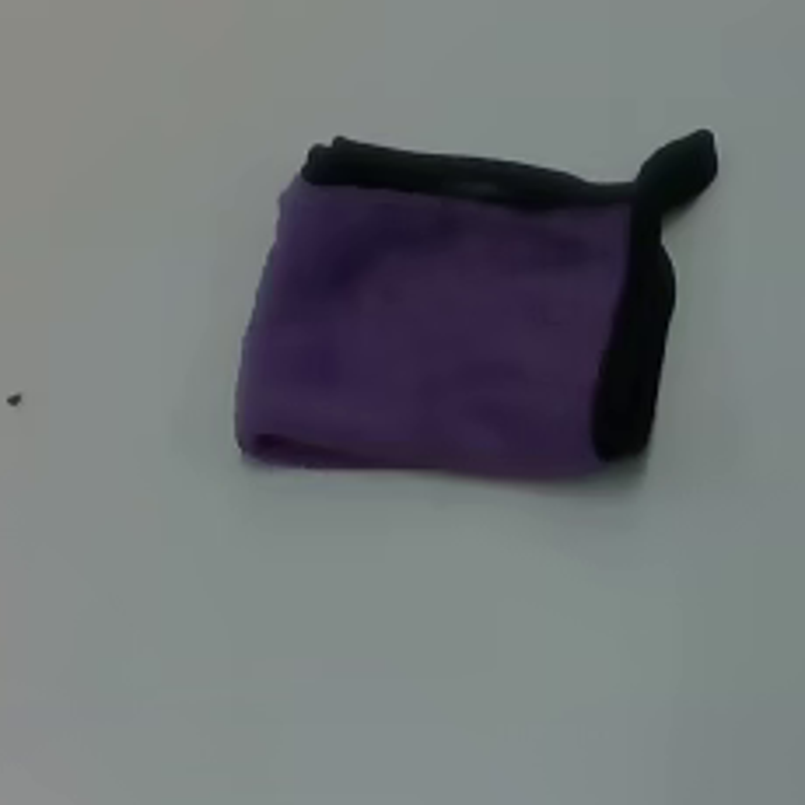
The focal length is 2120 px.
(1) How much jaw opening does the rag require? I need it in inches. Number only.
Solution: 4.5
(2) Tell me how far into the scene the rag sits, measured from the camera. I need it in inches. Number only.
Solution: 22.7
